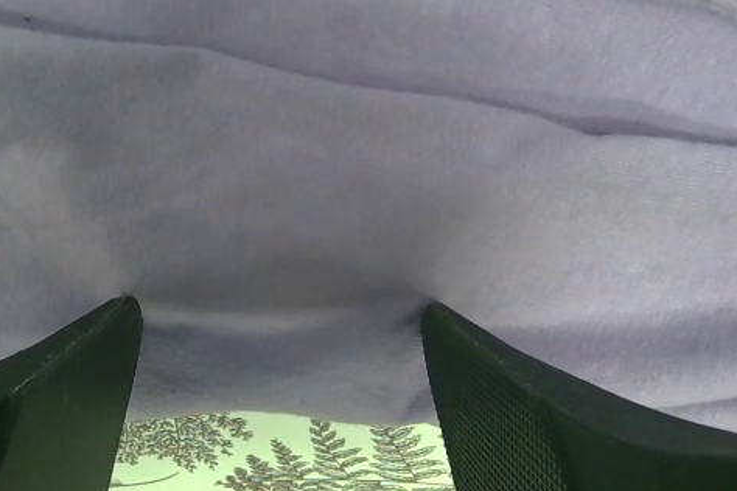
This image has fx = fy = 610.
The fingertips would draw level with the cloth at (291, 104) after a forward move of 18 mm.
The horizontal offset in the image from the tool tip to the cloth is 3 mm right.
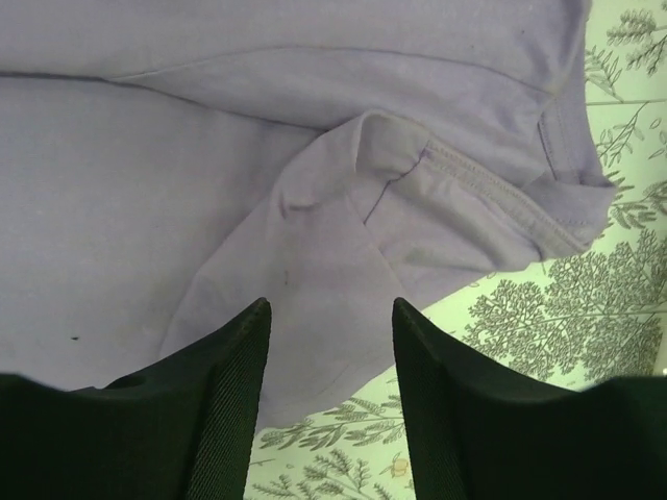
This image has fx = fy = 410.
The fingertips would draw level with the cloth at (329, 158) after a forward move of 64 mm.
